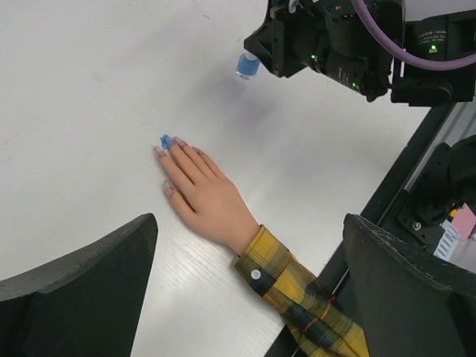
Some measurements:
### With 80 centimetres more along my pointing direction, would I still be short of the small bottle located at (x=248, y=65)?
No

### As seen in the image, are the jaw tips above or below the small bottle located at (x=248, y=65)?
Below

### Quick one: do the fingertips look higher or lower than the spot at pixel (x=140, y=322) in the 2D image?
Higher

